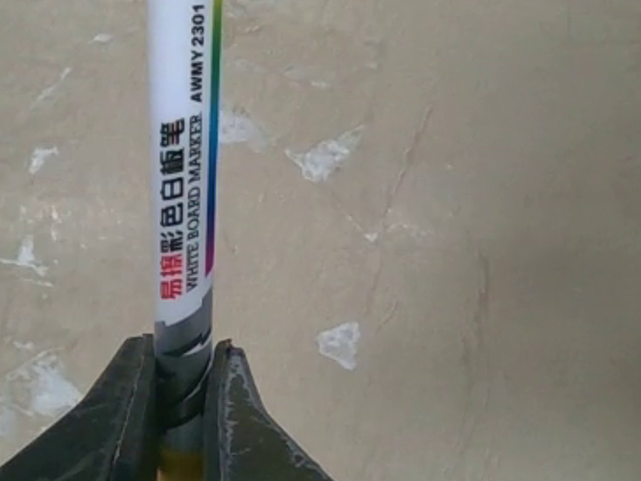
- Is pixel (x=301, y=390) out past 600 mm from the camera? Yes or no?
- No
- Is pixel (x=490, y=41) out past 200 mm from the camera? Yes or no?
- Yes
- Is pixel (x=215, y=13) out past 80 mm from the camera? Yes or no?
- Yes
